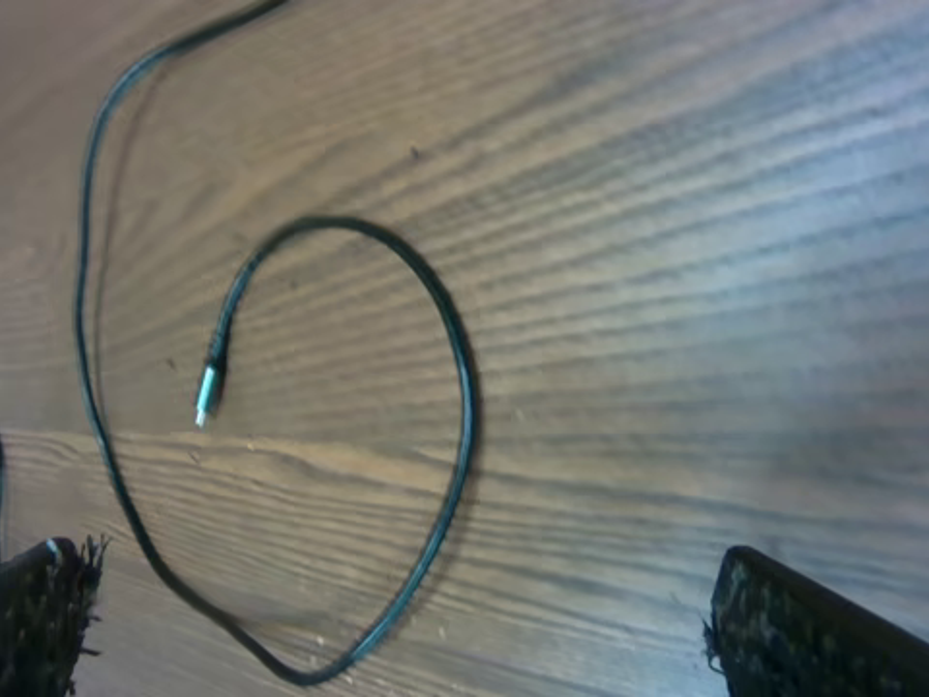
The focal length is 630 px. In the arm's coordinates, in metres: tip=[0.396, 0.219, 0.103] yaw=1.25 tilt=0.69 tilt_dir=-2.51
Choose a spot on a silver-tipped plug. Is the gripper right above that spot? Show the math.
Silver-tipped plug: at (206, 405)
Going straight down, the gripper lands at: (624, 448)
Offset right in the picture ≈ -0.194 m
Offset up in the picture ≈ -0.003 m
Picture right, in the arm's axes = (cos(yaw), sin(yaw)) = (cos(1.25), sin(1.25)) = (0.315, 0.949)
Picture up, in the arm's axes = (-sin(yaw), cos(yaw)) = (-0.949, 0.315)
Move = offset right × picture right + offset up × picture up = -0.194 × (0.315, 0.949) + (-0.003) × (-0.949, 0.315) = (-0.058, -0.185) m
Goal = tip + move = (0.396, 0.219) + (-0.058, -0.185) = (0.338, 0.034) m
Distance to move = √((-0.058)² + (-0.185)²) = 0.194 m
Lined up (within 0.02 m)? 0.194 ≥ 0.02, so no
